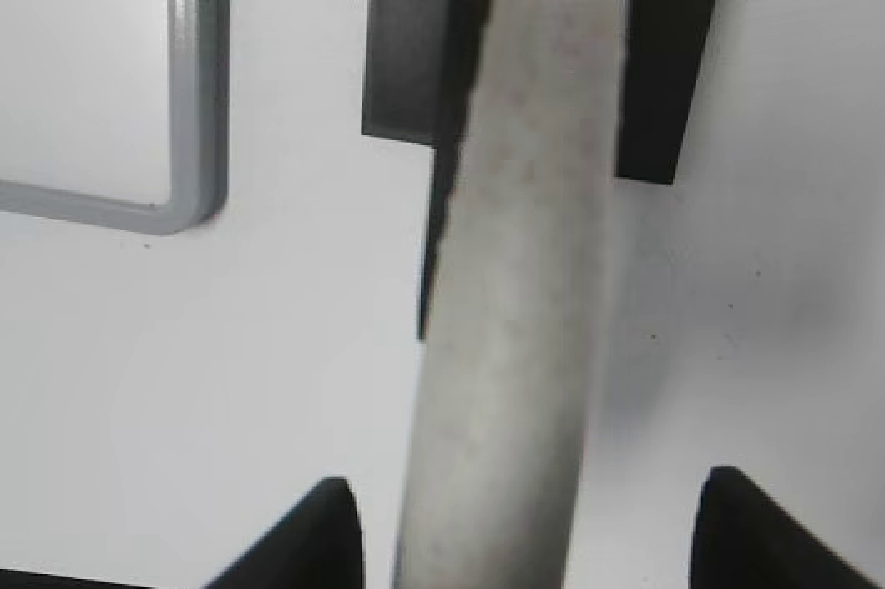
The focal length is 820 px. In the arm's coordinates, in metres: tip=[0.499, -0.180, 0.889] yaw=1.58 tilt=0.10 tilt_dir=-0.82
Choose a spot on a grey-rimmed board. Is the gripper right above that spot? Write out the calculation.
Grey-rimmed board: pixel (206, 162)
Going straight down, the gripper lands at: (529, 541)
Gap right in the image ≈ -0.085 m
Gap up in the image ≈ 0.029 m
Image right, in the arm's axes = (cos(yaw), sin(yaw)) = (cos(1.58), sin(1.58)) = (-0.009, 1.000)
Image up, in the arm's axes = (-sin(yaw), cos(yaw)) = (-1.000, -0.009)
Move = gap right × image right + gap up × image up = -0.085 × (-0.009, 1.000) + 0.029 × (-1.000, -0.009) = (-0.028, -0.085) m
Target = tip + move = (0.499, -0.180) + (-0.028, -0.085) = (0.471, -0.265) m
Distance to move = √((-0.028)² + (-0.085)²) = 0.089 m
Lined up (within 0.02 m)? 0.089 ≥ 0.02, so no
